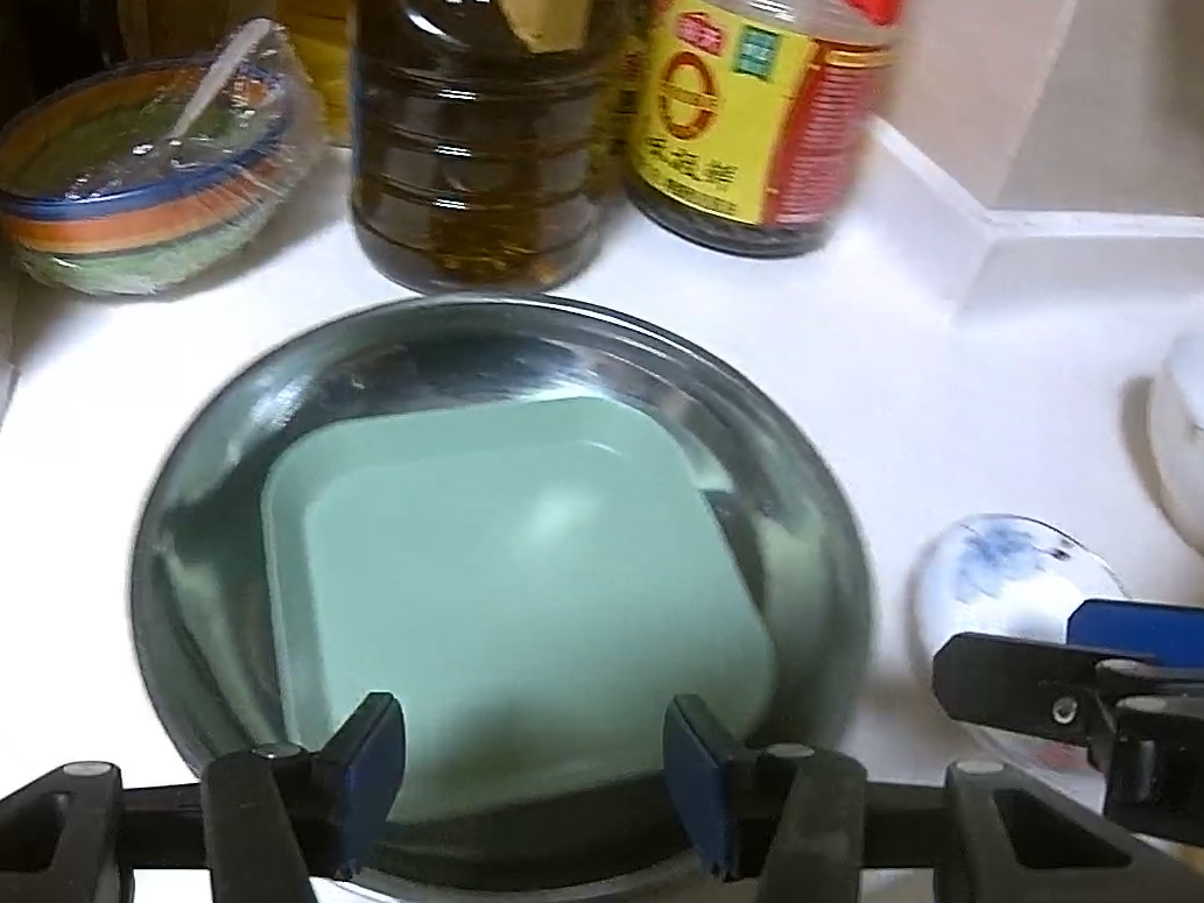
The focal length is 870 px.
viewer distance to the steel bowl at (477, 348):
0.301 m.
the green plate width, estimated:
0.141 m.
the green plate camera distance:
0.272 m.
